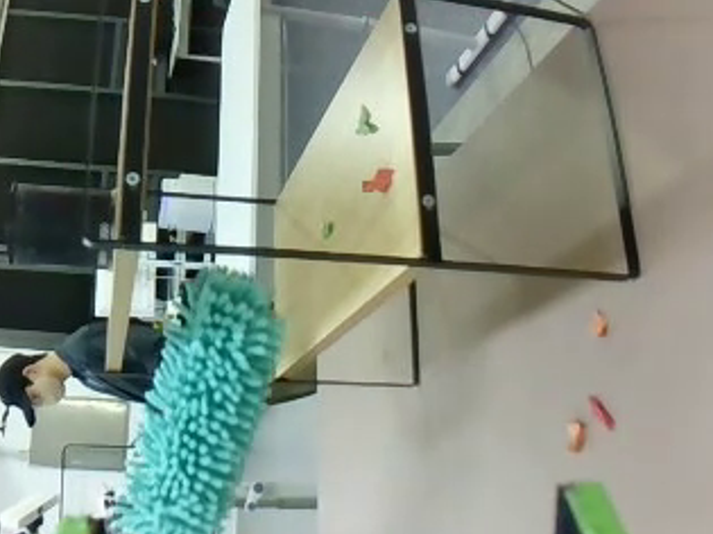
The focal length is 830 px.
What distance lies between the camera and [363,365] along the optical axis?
1.171 m

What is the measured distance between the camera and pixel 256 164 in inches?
95.45

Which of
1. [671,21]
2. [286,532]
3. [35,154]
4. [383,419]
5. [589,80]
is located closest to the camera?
[671,21]

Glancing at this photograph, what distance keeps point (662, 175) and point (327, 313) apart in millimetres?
286

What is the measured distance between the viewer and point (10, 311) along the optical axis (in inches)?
197.89

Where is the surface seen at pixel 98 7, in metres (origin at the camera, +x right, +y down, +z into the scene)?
(-1.713, -1.788, 5.248)

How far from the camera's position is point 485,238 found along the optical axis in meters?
0.807

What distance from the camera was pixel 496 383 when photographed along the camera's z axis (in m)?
0.764

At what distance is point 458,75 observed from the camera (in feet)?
10.467

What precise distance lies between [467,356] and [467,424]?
0.069m

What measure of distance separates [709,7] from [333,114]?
324 millimetres

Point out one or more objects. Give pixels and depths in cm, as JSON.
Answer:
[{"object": "shelf", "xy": [354, 186], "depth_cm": 62.3}, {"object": "duster", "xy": [202, 412], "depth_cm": 65.2}]

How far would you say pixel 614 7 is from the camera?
603 mm

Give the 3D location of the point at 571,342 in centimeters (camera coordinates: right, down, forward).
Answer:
(17.1, 5.8, 63.8)

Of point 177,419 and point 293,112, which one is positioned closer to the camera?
point 177,419

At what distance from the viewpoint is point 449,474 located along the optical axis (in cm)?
84.5

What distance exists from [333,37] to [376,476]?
1815 mm

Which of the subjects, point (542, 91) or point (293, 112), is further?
point (293, 112)
